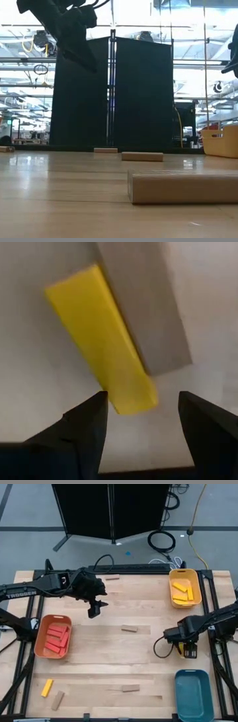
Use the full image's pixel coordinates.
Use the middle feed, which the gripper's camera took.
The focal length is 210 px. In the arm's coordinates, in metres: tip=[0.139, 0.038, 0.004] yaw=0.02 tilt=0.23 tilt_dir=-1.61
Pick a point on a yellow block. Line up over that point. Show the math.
Yellow block: at (101, 336)
Where the gripper would land: (146, 398)
Offset right in the image ≈ -0.020 m
Offset up in the image ≈ 0.036 m
Image right, in the arm's axes = (cos(yaw), sin(yaw)) = (cos(0.02), sin(0.02)) = (1.000, 0.020)
Image up, in the arm's axes = (-sin(yaw), cos(yaw)) = (-0.020, 1.000)
Move = offset right · image right + offset up · image up = -0.020 · (1.000, 0.020) + 0.036 · (-0.020, 1.000) = (-0.021, 0.036) m
Goal = tip + move = (0.139, 0.038) + (-0.021, 0.036) = (0.118, 0.074) m
Length of the move = √((-0.021)² + 0.036²) = 0.042 m
Lined up before the move (within 0.02 m)? 0.042 ≥ 0.02, so no
